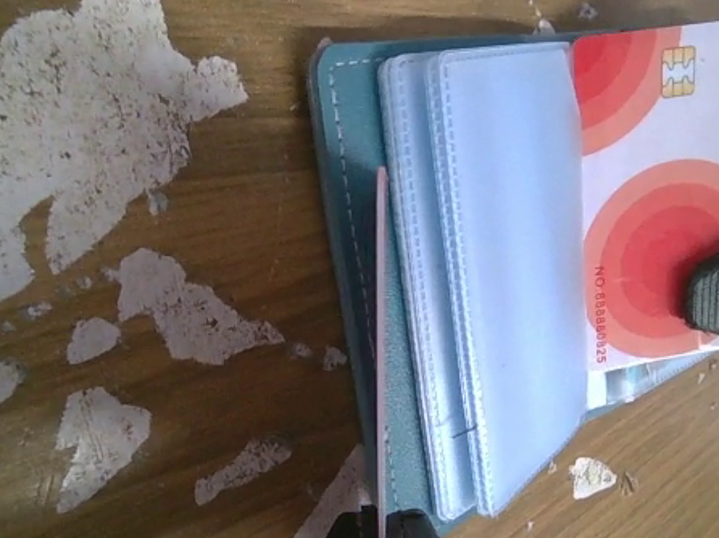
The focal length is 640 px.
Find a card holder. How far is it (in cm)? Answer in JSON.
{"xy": [505, 128], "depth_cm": 12.3}
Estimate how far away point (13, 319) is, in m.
0.084
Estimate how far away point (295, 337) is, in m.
0.115
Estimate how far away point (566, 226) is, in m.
0.147
